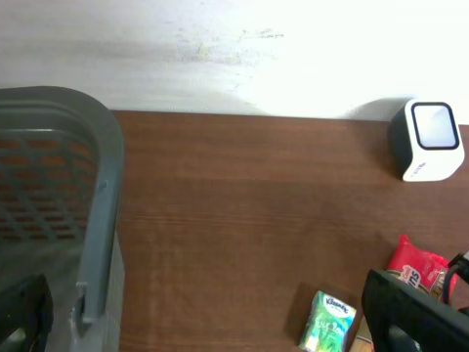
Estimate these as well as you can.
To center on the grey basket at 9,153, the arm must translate left.
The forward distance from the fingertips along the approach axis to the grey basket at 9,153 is 7.4 in.
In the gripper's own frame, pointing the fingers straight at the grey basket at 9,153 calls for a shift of 7.0 in left and 1.2 in down.
